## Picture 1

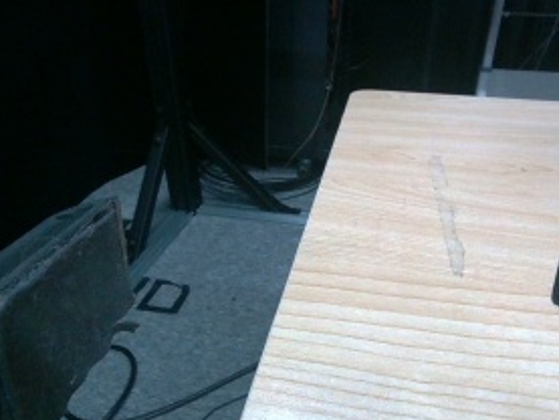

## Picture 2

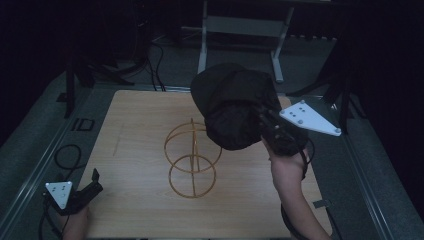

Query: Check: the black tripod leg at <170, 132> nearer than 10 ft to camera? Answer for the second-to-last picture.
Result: yes
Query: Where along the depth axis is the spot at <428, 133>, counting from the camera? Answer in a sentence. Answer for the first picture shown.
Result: The camera sees the spot at <428, 133> at a depth of 1.3 ft.
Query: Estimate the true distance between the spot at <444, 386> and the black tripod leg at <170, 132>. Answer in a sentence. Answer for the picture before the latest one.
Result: The segment joining the spot at <444, 386> and the black tripod leg at <170, 132> has a length of 4.3 ft.
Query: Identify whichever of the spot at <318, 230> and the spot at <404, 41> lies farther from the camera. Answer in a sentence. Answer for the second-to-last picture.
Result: Comparing the spot at <318, 230> with the spot at <404, 41>, the object at greater depth is the spot at <404, 41>.
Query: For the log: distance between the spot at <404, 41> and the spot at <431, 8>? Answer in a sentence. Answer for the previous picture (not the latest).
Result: Taking depth into account, the spot at <404, 41> and the spot at <431, 8> are 0.5 ft apart.
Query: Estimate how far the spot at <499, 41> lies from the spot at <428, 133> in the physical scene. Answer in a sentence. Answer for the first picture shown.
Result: The Euclidean distance from the spot at <428, 133> to the spot at <499, 41> measures 4.9 ft.
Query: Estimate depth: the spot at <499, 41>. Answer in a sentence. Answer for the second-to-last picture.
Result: Judging by eye, the spot at <499, 41> is 5.2 ft from the camera.
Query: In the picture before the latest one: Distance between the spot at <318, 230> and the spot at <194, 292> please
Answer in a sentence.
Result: Measured in 3D, the distance from the spot at <318, 230> to the spot at <194, 292> is 3.1 ft.
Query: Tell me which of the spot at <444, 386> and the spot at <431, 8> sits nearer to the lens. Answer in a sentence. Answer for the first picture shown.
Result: In the comparison between the spot at <444, 386> and the spot at <431, 8>, the closer to the camera is the spot at <444, 386>.
